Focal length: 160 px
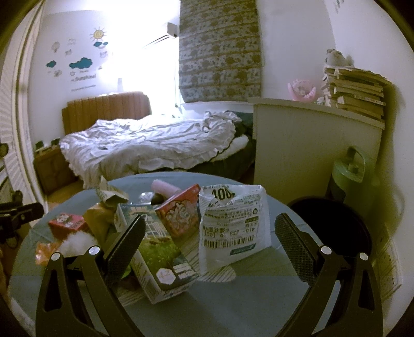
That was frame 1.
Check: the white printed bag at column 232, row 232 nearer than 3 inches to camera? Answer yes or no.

No.

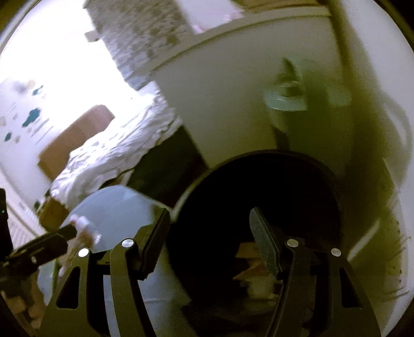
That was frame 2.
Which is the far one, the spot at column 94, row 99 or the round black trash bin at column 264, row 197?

The spot at column 94, row 99.

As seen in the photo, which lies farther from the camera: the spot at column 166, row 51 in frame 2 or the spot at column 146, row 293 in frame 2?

The spot at column 166, row 51 in frame 2.

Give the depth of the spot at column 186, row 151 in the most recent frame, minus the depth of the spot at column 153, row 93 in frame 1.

-62.2 inches.

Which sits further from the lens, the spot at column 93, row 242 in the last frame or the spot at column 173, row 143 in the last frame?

The spot at column 173, row 143 in the last frame.

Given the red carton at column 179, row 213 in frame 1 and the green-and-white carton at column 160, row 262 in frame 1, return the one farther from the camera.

The red carton.

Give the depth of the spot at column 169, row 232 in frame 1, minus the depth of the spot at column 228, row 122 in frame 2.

-11.3 inches.

